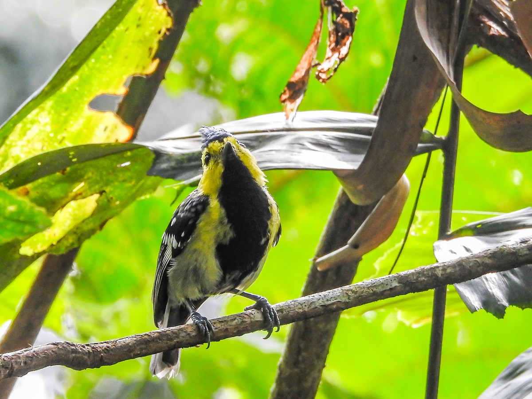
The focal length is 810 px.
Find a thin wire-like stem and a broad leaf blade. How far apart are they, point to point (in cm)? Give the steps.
Thin wire-like stem: pixel (420, 189), depth ≈ 38.3 cm
Broad leaf blade: pixel (281, 142), depth ≈ 40.0 cm
Offset in the image plane ≈ 6.9 cm
Depth offset = 40.0 - 38.3 = 1.7 cm
Total distance = √(offset in the image plane² + depth offset²) = √(6.9² + 1.7²) = 7.1 cm
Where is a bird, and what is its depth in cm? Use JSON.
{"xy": [215, 243], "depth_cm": 41.8}
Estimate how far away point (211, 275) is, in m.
0.43
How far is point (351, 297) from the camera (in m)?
0.33
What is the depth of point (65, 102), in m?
0.42
